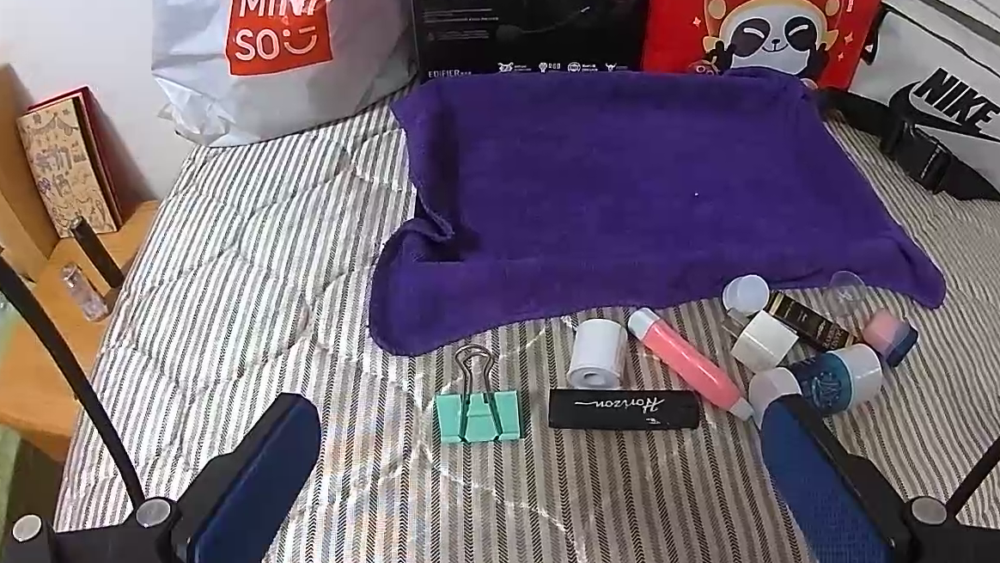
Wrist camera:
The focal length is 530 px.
How wide must the gripper open to fit around the white roll at column 600, row 342, in inches? Return JSON.
=> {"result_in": 1.1}
quick check: the green binder clip or the purple towel closer to cam? Return JSON.
=> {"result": "green binder clip"}
